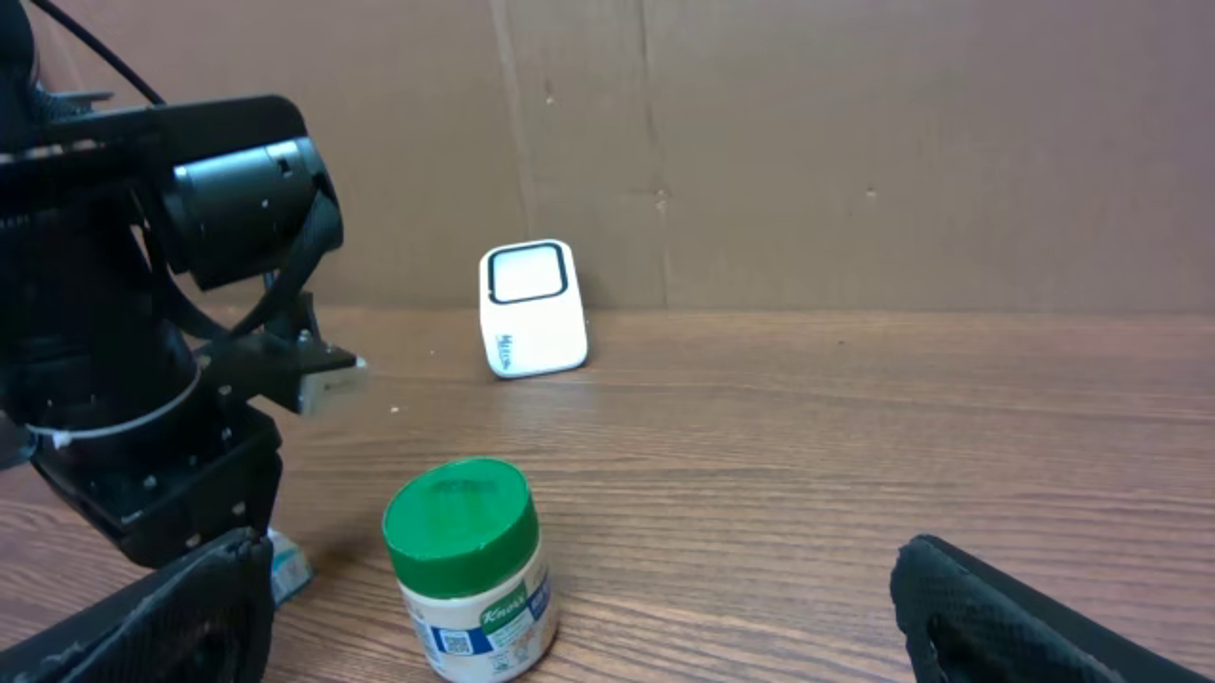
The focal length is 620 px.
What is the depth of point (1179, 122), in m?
0.454
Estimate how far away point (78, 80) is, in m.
0.810
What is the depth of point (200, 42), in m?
0.706
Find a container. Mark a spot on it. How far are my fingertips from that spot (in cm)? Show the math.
Where the fingertips would meet: at (600, 564), depth ≈ 9.5 cm
Container: at (462, 522), depth ≈ 26.1 cm
Forward = object depth - fingertip depth = 26.1 - 9.5 = 16.6 cm
Right of the fingertips ≈ -5.9 cm
Down from the fingertips ≈ 4.3 cm
Total distance = √(forward² + right² + down²) = √(16.6² + (-5.9)² + 4.3²) = 18.1 cm
